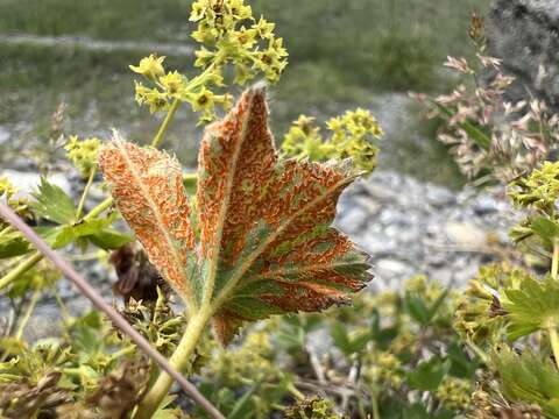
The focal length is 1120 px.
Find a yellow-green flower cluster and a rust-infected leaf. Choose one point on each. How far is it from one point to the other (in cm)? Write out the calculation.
Yellow-green flower cluster: pixel (177, 89), depth ≈ 21.5 cm
Rust-infected leaf: pixel (241, 221), depth ≈ 18.3 cm
Offset in the image plane ≈ 2.9 cm
Depth offset = 21.5 - 18.3 = 3.2 cm
Total distance = √(offset in the image plane² + depth offset²) = √(2.9² + 3.2²) = 4.3 cm
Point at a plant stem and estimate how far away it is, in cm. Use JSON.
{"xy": [85, 193], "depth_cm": 22.5}
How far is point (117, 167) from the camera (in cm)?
18.7
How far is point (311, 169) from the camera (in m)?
0.182
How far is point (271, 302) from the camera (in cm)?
18.7
